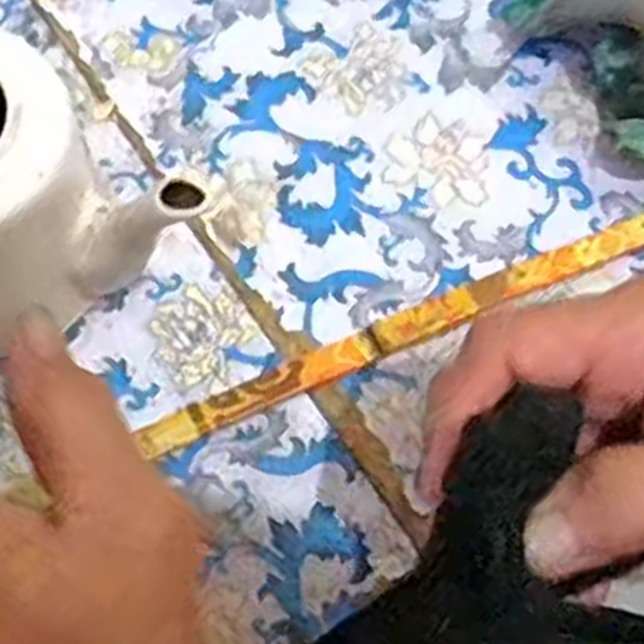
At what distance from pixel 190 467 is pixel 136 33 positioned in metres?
0.195

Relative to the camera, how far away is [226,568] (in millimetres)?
359

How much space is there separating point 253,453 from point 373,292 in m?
0.080

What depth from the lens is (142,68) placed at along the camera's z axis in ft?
1.429

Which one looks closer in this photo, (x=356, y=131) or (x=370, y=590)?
(x=370, y=590)

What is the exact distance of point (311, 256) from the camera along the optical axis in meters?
0.409

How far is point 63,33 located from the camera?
1.440 feet

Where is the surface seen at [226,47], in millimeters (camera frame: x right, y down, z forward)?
(-42, -120, 444)

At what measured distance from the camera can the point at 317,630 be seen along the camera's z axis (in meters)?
0.354

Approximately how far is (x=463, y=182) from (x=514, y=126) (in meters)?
0.036

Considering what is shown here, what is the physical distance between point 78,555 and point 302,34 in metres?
0.289

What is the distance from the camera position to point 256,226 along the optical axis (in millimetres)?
411

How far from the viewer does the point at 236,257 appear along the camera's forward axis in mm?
405

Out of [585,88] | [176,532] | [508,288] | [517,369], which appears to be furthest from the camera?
[585,88]

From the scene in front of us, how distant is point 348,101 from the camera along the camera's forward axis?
1.442ft

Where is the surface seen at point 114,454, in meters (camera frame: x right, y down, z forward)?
(-0.051, 0.032, 0.249)

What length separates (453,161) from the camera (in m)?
0.431

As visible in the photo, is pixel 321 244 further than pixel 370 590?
Yes

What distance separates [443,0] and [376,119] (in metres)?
0.070

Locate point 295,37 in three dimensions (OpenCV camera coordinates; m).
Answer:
(-0.012, -0.125, 0.450)

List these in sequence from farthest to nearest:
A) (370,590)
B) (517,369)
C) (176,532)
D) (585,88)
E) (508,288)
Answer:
(585,88)
(508,288)
(370,590)
(517,369)
(176,532)

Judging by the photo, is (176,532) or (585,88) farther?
(585,88)

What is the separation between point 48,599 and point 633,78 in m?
0.327
